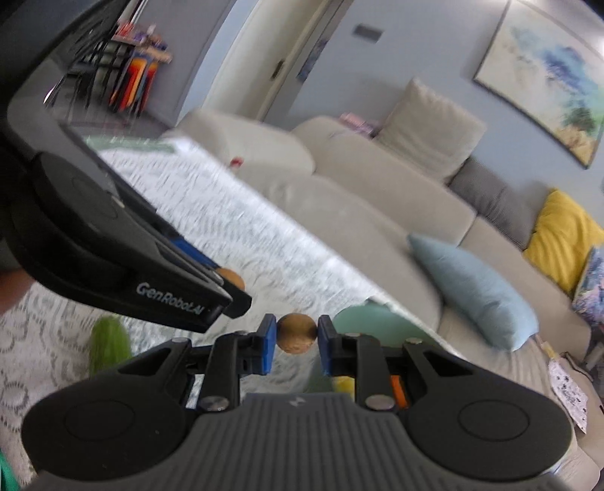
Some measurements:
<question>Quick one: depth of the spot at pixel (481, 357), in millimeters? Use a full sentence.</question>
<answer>The spot at pixel (481, 357) appears at a camera distance of 522 mm.</answer>
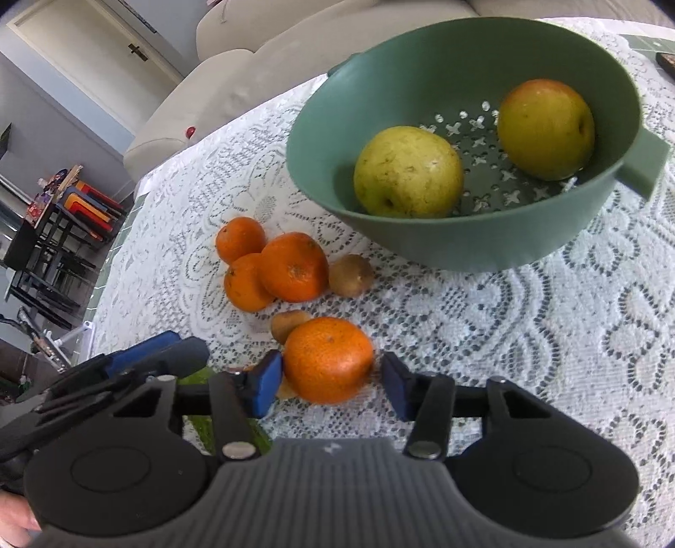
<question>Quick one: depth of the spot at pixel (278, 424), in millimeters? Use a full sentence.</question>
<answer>The spot at pixel (278, 424) appears at a camera distance of 185 mm.</answer>
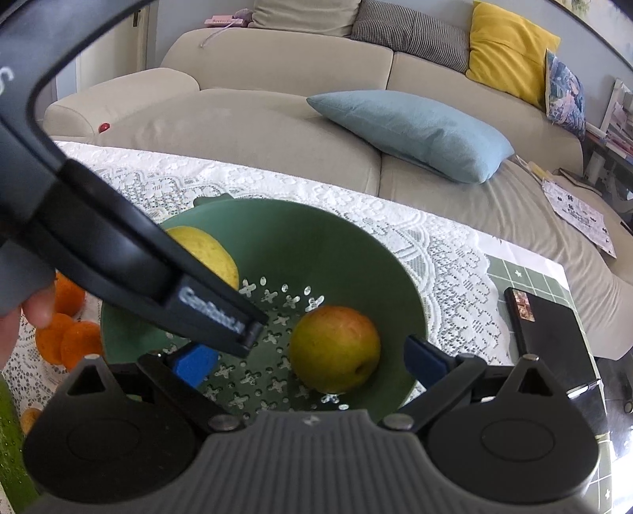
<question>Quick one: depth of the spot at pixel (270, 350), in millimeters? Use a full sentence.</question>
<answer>The spot at pixel (270, 350) appears at a camera distance of 228 mm.</answer>
